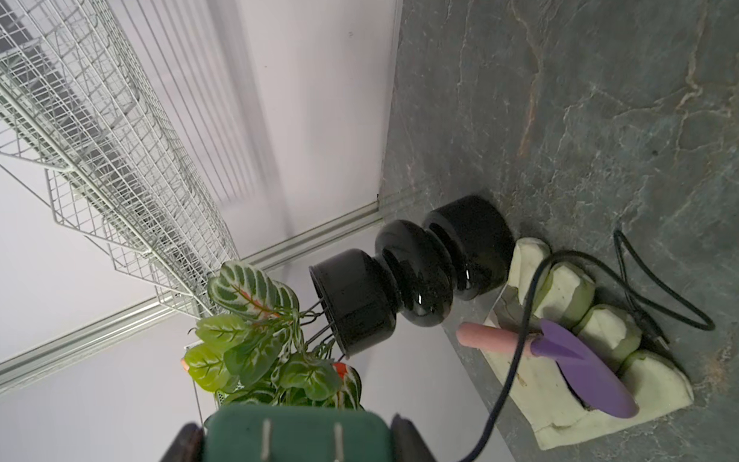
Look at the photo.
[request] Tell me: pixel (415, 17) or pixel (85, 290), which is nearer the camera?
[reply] Pixel (415, 17)
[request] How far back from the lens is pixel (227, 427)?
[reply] 7.6cm
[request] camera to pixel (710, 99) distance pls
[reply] 21.9cm
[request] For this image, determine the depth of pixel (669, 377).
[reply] 29.8cm
